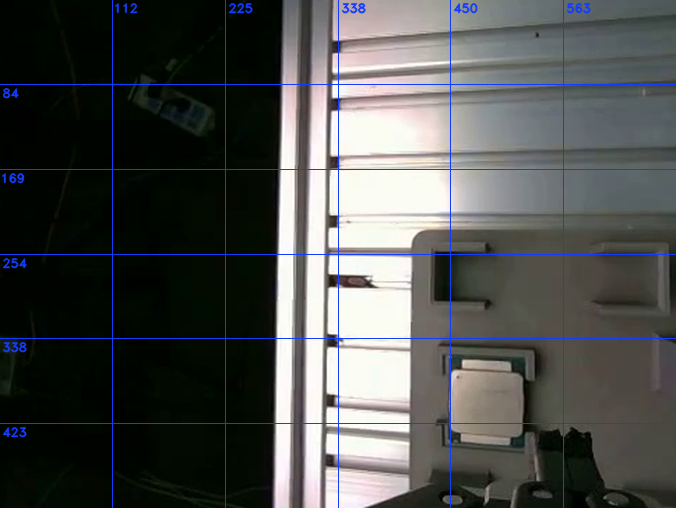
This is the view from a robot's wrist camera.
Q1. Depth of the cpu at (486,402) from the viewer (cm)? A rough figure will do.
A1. 32 cm

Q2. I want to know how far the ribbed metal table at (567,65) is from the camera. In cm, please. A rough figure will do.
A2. 33 cm

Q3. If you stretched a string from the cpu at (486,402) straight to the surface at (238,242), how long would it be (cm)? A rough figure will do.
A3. 103 cm

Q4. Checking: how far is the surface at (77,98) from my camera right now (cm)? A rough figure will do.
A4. 145 cm

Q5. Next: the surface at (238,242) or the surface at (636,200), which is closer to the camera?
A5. The surface at (636,200)

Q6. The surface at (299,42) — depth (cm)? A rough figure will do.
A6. 37 cm

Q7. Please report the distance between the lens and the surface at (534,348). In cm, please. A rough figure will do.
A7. 33 cm

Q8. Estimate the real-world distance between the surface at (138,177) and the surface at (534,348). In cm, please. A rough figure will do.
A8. 125 cm

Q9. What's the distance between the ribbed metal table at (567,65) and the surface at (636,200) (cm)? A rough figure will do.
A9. 9 cm

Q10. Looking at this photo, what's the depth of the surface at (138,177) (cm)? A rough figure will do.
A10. 139 cm

